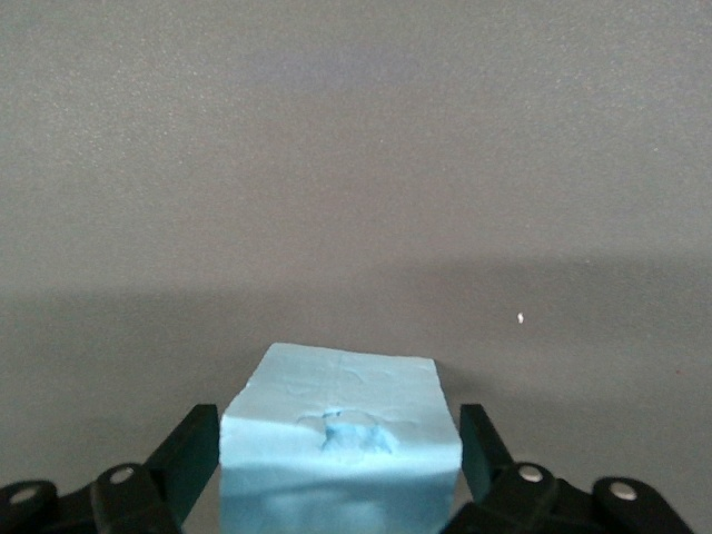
(1) Is pixel x=632, y=332 more distant from the camera than 300mm? Yes or no?
Solution: no
(2) Is pixel x=659, y=116 more distant from the camera than 300mm? Yes or no?
Solution: no
(3) Is pixel x=263, y=288 more distant from the camera than 90mm? Yes or no?
Solution: yes
(4) Is pixel x=507, y=318 more distant from the camera than 70mm? Yes or no?
Solution: yes
(5) Is pixel x=425, y=207 more distant from the camera than 200mm? Yes or no?
Solution: no
(6) Is pixel x=249, y=310 more distant from the camera than 90mm? Yes or no?
Solution: yes
(7) Range to pixel x=254, y=344 in millimeters? Roughly is fine. Number only.
Solution: 165
